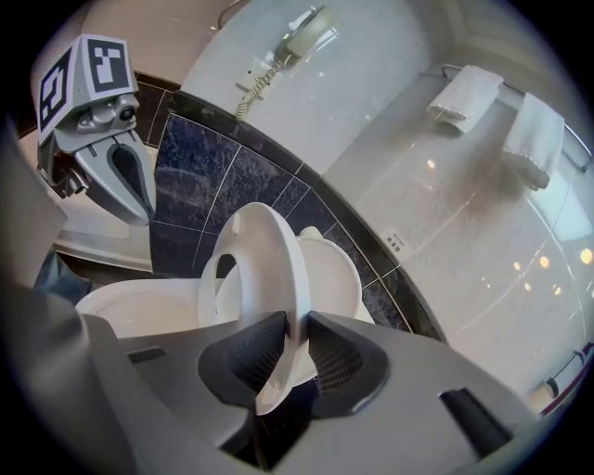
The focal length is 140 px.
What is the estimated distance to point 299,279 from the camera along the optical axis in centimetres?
10.9

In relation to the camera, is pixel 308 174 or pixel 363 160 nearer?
pixel 363 160

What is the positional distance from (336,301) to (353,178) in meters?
0.423

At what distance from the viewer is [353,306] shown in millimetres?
213

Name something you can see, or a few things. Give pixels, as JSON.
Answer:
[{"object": "seat", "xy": [269, 268]}]

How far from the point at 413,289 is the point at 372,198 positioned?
11.33 inches

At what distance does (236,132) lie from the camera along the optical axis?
1.092 ft

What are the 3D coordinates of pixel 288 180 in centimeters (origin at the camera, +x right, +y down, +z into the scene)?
(-4.0, -24.9, 53.8)

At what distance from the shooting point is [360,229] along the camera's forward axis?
1.366ft

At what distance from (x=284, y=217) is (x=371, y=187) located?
423 mm

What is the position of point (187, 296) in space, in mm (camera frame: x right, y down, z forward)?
(-366, 180, 375)

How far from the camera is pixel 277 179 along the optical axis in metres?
0.518

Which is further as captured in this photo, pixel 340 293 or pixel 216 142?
pixel 216 142

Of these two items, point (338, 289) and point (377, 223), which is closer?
point (338, 289)

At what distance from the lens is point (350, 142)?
483 mm

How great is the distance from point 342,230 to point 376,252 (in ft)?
0.458

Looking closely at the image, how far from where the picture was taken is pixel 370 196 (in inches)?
16.04

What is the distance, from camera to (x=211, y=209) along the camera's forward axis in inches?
19.63
